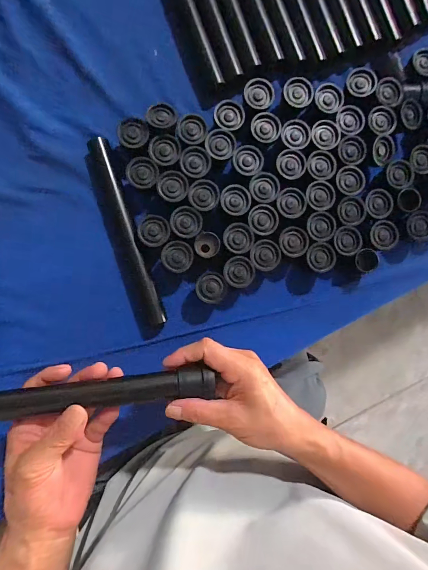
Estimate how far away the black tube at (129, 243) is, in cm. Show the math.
Opposite edges: (92, 139), (155, 328)
True size ≈ 23.2 cm
Size in the image = √((155 − 92)² + (328 − 139)²) = 199 px
Focal length ≈ 310 px
Distance from the camera = focal length × true size / size in the image = 310 × 23.2 / 199 = 36.1 cm
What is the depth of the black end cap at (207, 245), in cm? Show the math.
Opposite edges: (207, 231), (207, 259)
True size ≈ 3.2 cm
Size in the image = 259 − 231 = 28 px
Distance from the camera = focal length × true size / size in the image = 310 × 3.2 / 28 = 35.4 cm
